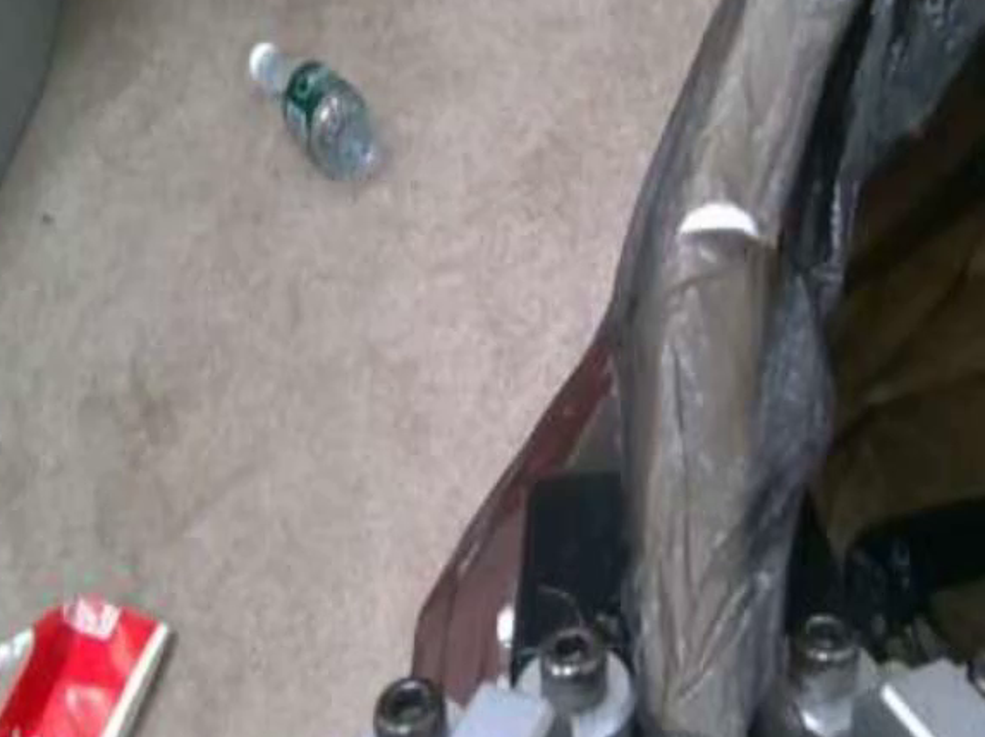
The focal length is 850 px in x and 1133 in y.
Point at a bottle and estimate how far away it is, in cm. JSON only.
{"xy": [324, 110], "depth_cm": 72.5}
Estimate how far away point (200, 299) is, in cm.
69.6
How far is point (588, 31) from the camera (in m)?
0.837
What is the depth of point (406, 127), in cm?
78.4
